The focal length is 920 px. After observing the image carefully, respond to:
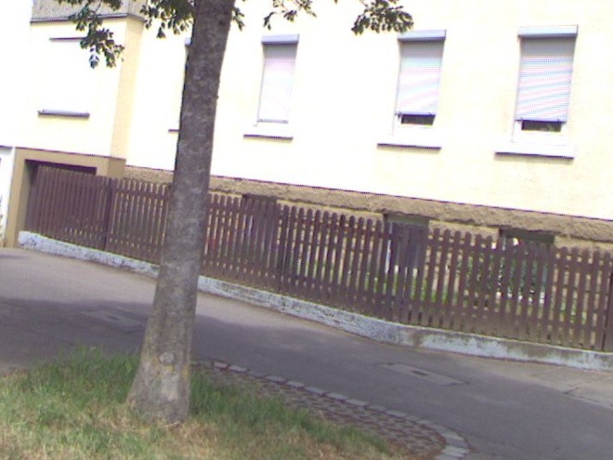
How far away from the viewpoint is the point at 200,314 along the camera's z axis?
216 inches

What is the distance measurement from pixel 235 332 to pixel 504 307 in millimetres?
3308

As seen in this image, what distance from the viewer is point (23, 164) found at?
19.5 meters

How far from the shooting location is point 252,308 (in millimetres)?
11739

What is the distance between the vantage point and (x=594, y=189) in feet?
41.2

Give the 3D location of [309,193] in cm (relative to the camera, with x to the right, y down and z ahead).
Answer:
(2, -57, 1526)

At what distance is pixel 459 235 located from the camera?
13632mm

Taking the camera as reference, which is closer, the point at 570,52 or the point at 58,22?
the point at 570,52

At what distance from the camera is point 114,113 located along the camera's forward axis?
1775cm

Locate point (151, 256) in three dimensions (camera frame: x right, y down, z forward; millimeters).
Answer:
(-2319, 382, 13569)

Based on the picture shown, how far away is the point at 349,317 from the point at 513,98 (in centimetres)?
424

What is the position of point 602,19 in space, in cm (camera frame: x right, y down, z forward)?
(385, -269, 1261)

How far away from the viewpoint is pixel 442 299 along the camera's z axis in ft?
36.0

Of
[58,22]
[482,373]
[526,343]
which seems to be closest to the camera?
[482,373]

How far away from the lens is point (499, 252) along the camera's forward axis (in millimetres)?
11063

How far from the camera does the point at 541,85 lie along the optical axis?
13119 mm

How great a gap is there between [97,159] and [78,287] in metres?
7.24

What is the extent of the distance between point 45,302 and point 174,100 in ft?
27.4

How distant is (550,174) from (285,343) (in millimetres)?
5101

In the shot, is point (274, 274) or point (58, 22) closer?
point (274, 274)

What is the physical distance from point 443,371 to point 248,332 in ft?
6.75

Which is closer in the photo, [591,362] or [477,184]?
[591,362]

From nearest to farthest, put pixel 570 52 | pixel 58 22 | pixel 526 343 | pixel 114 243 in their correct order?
1. pixel 526 343
2. pixel 570 52
3. pixel 114 243
4. pixel 58 22
